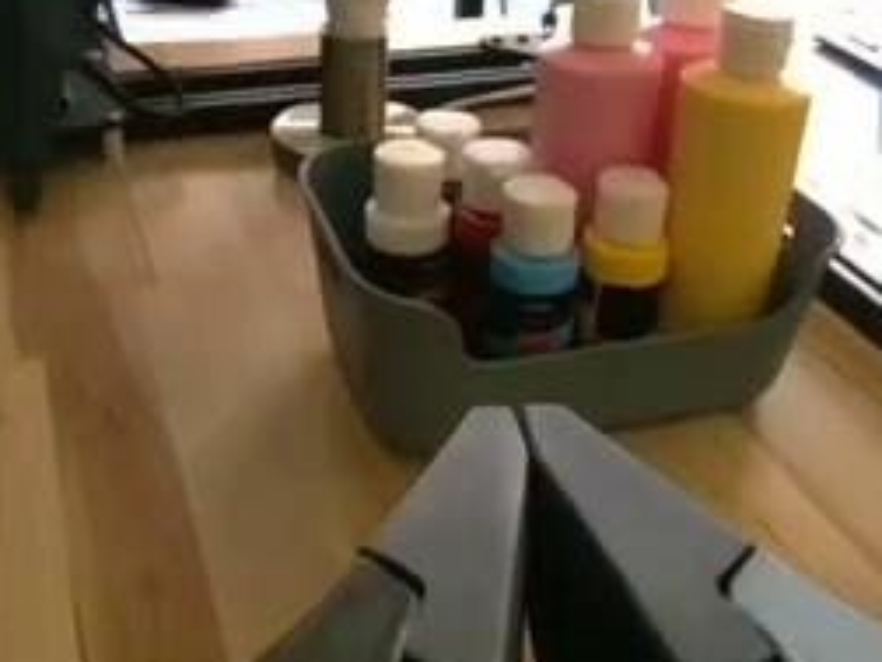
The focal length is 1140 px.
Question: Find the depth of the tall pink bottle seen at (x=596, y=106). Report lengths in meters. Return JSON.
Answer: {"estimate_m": 0.437}

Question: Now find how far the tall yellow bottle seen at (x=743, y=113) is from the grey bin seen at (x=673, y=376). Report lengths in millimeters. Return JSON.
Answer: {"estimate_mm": 105}

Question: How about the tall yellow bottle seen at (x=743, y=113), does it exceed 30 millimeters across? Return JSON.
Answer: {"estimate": true}

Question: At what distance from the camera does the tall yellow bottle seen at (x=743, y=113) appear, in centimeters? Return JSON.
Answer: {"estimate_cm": 41.4}

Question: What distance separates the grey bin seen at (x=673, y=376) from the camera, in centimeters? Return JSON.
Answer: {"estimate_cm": 44.4}

